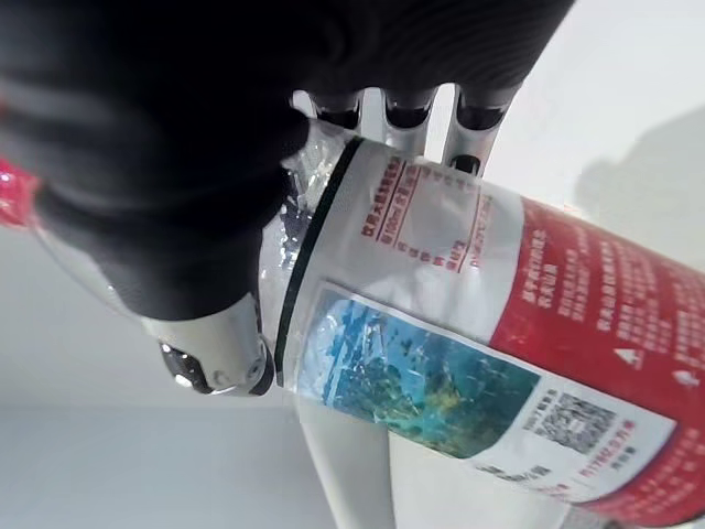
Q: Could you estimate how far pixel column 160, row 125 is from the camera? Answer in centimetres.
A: 4.0 cm
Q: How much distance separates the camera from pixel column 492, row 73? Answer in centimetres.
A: 6.2 cm
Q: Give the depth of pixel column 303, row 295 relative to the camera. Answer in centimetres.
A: 8.1 cm
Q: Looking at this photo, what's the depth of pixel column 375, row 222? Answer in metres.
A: 0.083 m
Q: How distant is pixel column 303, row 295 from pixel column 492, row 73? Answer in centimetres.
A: 6.0 cm
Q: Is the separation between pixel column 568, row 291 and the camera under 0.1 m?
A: yes
